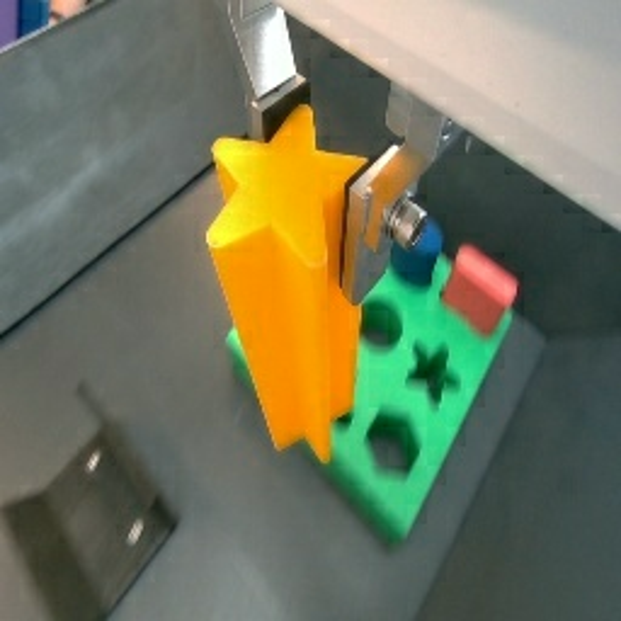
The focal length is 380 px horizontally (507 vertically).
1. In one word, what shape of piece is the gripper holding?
Star
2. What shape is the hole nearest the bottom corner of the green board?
The hole is a hexagon.
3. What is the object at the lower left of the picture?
A dark bracket-like fixture
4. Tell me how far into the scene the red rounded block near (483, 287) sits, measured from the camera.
38.3 centimeters
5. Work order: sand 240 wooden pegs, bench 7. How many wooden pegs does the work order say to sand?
240 wooden pegs
